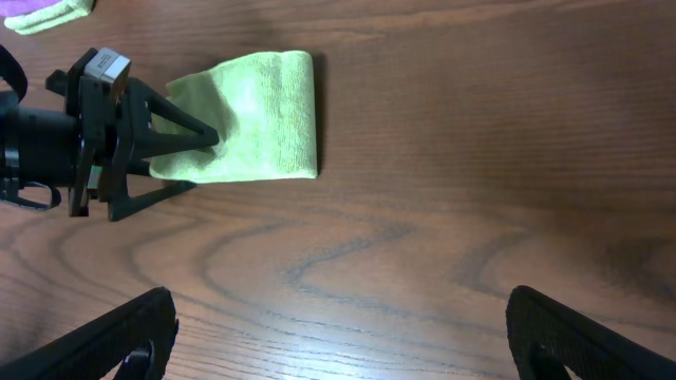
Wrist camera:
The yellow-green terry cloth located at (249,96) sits 298 millimeters from the camera.
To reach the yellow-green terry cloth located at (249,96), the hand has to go left.
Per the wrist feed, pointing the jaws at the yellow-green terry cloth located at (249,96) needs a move up.
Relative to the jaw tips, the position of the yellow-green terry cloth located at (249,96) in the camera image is higher.
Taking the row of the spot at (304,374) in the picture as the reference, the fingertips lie above it.
